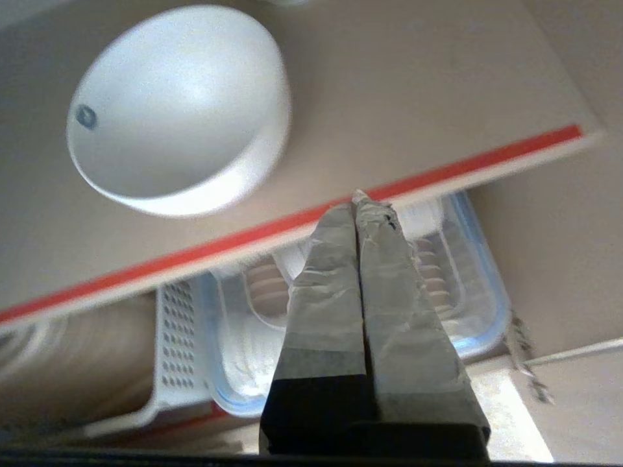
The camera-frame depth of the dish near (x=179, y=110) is 28 centimetres.
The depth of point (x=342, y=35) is 29 centimetres.
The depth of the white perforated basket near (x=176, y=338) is 52 centimetres.
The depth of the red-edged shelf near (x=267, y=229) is 25 centimetres.
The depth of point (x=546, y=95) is 23 centimetres.
